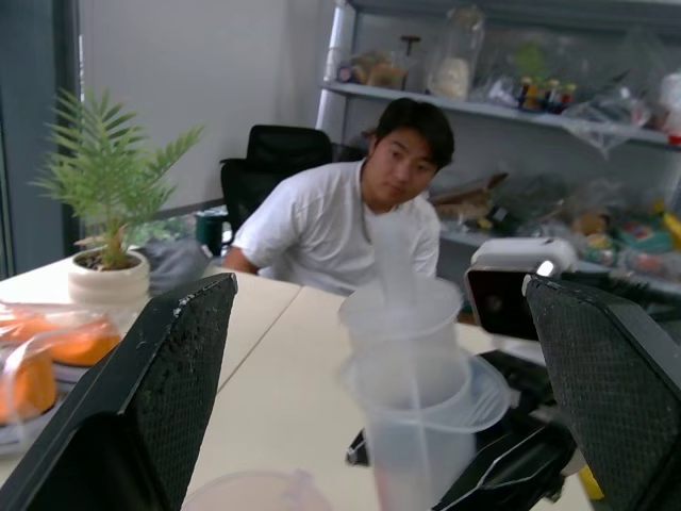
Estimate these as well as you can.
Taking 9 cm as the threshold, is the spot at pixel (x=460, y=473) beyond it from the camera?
Yes
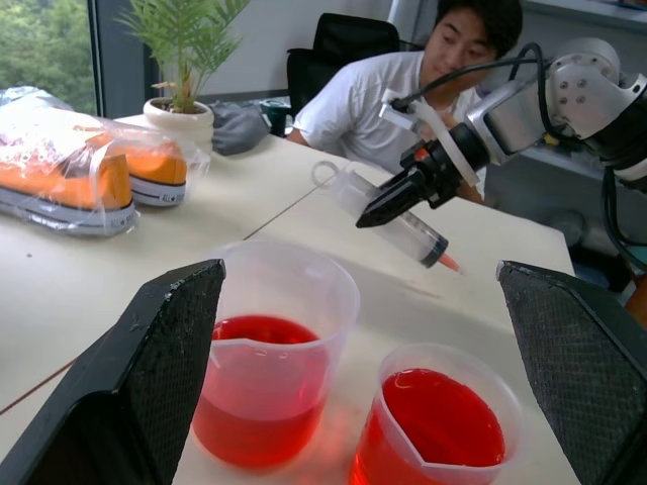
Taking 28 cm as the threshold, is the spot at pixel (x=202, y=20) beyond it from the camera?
Yes
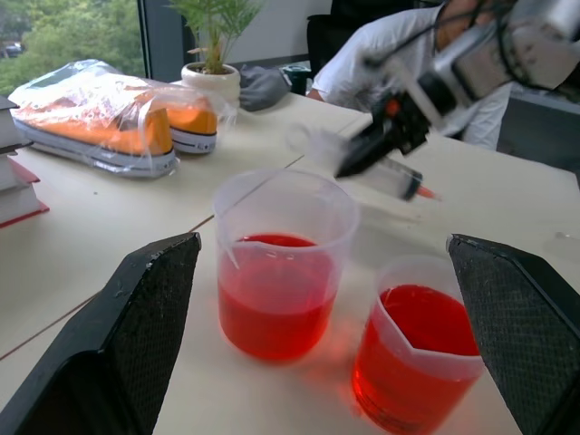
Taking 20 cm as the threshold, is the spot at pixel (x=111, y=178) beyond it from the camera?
Yes
